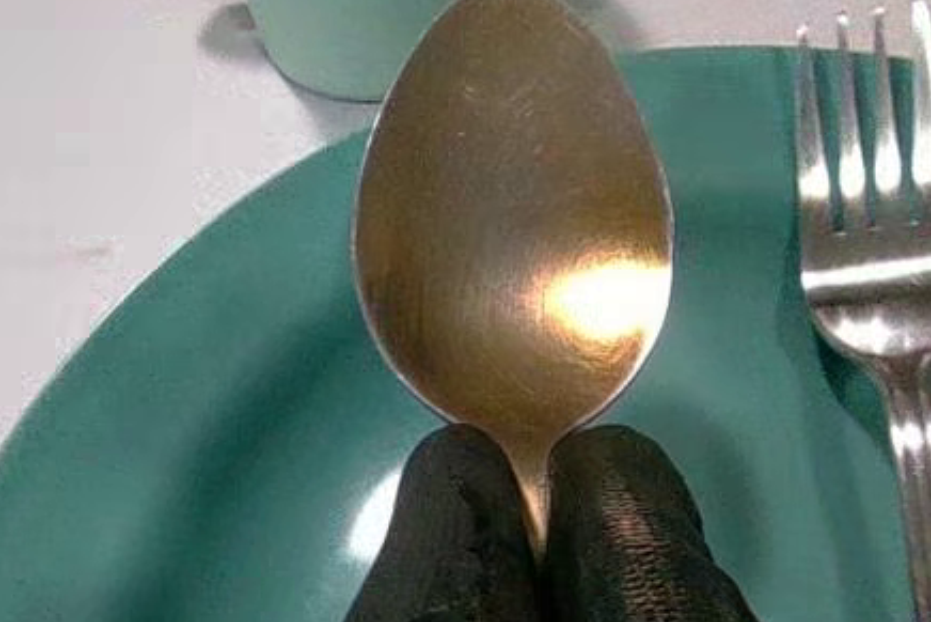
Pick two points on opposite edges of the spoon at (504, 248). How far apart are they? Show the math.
Physical size ≈ 4.3 cm
Endpoints: (363, 169), (657, 334)
Size in pixels = √((657 - 363)² + (334 - 169)²) = 337 px
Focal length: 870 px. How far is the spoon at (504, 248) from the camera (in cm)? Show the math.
Distance = focal length · physical size / size in pixels = 870 · 4.3 / 337 = 11.1 cm
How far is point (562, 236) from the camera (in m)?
0.111
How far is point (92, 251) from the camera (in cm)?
19.4
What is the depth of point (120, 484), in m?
0.131
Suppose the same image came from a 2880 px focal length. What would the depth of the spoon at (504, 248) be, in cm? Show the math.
Distance = focal length · physical size / size in pixels = 2880 · 4.3 / 337 = 36.7 cm
